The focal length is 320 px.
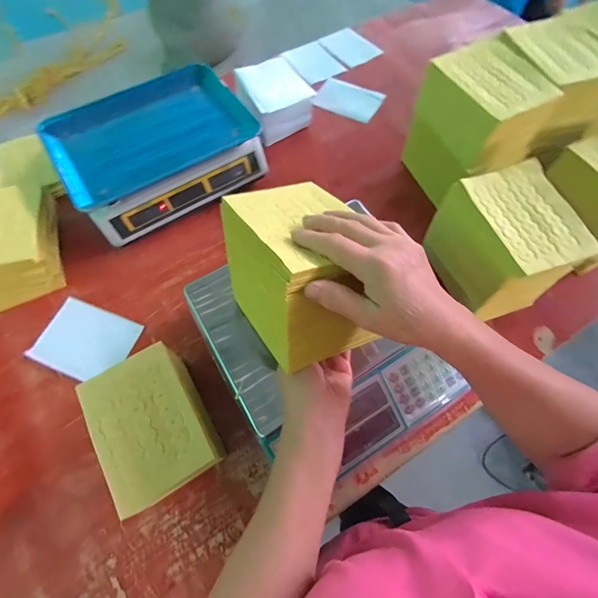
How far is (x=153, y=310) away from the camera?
537 millimetres

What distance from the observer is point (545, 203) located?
43.4 cm

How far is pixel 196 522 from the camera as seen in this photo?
0.420 meters

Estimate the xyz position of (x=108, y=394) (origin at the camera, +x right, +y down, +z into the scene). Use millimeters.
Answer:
(-227, 114, 386)

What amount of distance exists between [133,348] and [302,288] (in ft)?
1.180

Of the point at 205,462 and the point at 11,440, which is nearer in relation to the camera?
the point at 205,462

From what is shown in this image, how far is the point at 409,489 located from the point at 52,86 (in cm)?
292.9

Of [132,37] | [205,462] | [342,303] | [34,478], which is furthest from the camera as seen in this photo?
[132,37]

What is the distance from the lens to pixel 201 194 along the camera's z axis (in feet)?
1.934

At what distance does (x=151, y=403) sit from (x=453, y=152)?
0.589 meters

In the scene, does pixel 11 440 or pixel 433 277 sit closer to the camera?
pixel 433 277

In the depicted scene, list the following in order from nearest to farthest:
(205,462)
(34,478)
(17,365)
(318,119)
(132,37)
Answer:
1. (205,462)
2. (34,478)
3. (17,365)
4. (318,119)
5. (132,37)

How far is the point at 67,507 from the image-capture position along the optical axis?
1.425 ft

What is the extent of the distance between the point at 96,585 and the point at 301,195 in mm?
531

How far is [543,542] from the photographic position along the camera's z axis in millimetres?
221

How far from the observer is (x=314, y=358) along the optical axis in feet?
1.066

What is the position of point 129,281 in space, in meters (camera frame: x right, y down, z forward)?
(-0.292, -0.030, 0.556)

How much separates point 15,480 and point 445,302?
594mm

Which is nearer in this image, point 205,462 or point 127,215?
point 205,462

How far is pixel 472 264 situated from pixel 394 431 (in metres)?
0.261

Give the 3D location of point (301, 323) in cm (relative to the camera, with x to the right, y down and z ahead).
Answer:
(0.2, 2.3, 29.6)

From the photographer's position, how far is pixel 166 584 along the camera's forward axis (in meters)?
0.395

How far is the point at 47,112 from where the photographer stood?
2.039 metres
